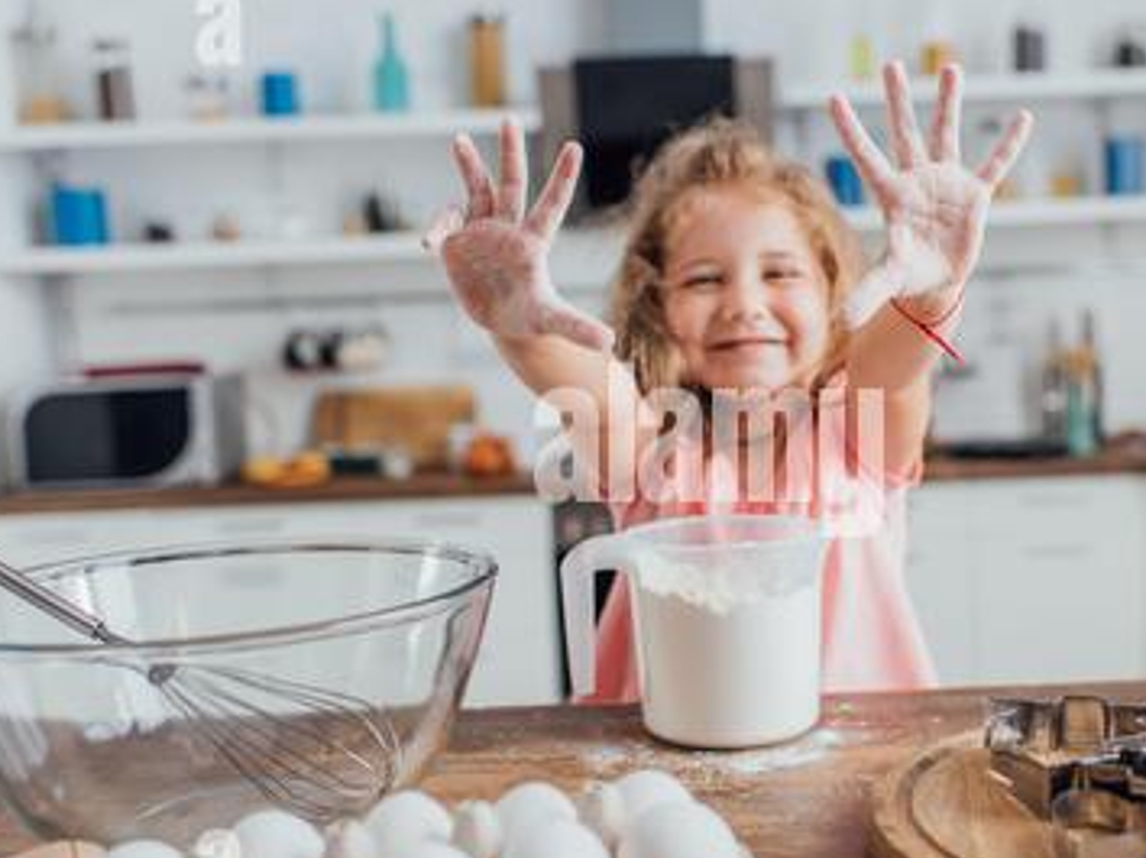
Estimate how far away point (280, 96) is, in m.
2.504
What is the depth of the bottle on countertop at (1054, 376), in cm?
261.3
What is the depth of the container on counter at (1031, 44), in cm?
250.1
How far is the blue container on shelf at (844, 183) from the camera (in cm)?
247.7
